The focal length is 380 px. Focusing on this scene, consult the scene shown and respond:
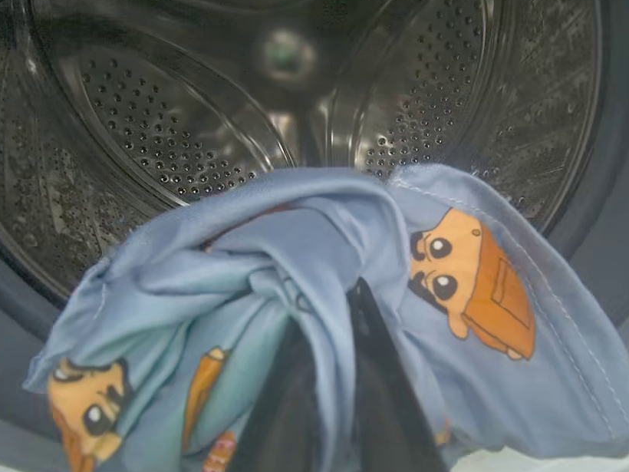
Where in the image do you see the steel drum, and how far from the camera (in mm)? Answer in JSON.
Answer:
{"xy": [179, 128], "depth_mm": 400}

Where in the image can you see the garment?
(469, 275)

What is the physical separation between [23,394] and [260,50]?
338 mm

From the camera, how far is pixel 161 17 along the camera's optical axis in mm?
345

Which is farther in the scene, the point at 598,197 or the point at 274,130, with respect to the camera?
the point at 274,130

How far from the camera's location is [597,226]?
0.543 ft

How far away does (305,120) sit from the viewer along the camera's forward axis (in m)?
0.42

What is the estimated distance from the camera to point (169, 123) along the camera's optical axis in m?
0.39

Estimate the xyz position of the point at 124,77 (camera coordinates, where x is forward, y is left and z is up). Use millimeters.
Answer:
(359, 178, 149)

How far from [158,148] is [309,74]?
173 mm

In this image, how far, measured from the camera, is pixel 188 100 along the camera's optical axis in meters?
0.40

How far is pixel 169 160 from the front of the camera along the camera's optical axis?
0.41 m

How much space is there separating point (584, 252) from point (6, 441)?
0.841 feet

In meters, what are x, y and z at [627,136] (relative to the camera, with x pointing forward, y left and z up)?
(0.143, -0.129, 0.041)

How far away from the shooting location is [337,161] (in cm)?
43.4

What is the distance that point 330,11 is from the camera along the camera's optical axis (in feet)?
1.16

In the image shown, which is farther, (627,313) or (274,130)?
(274,130)

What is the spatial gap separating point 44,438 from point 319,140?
34.5cm
